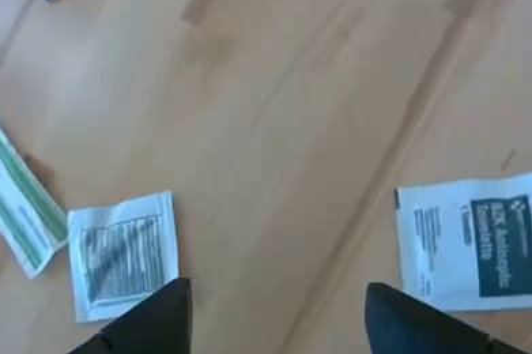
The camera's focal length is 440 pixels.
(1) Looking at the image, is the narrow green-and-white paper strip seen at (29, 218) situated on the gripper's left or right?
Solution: left
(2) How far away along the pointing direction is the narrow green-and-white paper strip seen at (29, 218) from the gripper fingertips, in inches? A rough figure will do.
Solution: about 4 in
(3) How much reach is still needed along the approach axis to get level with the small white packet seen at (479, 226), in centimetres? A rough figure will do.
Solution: about 6 cm
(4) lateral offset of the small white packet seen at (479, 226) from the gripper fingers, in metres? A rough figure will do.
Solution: 0.08 m to the right
